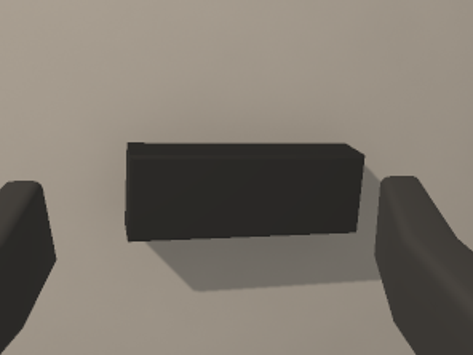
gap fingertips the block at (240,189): 2.6 in
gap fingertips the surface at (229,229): 2.8 in
